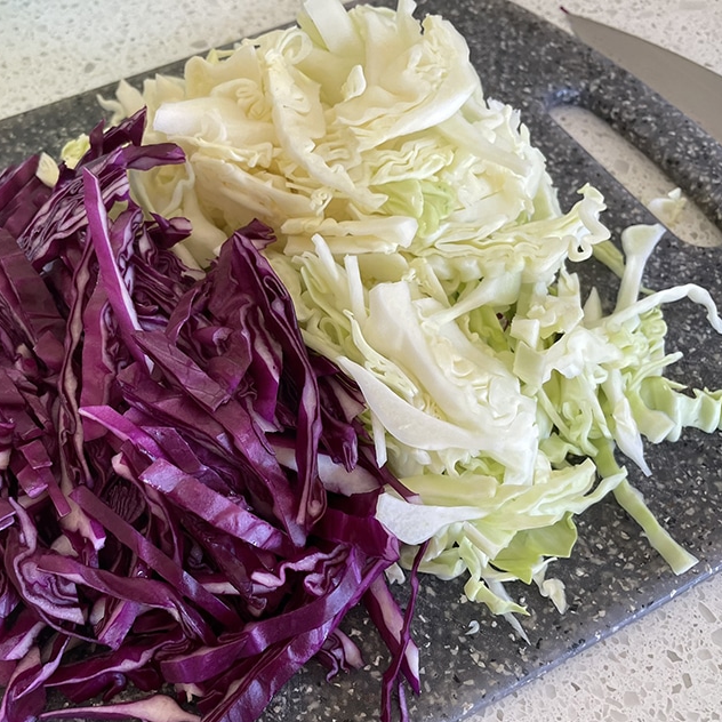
Q1. Which of the shredded red cabbage at (126,460) or the cutting board handle hole at (638,174) is the shorter distance from the camera?
A1. the shredded red cabbage

Q2. Work out how far point (179,435) is from the camera's viewpoint. Roughly is fine.
A2. 41 centimetres

Q3. From this vantage point, how far off is point (719,610)? Roughly is fine.
A3. 45 centimetres

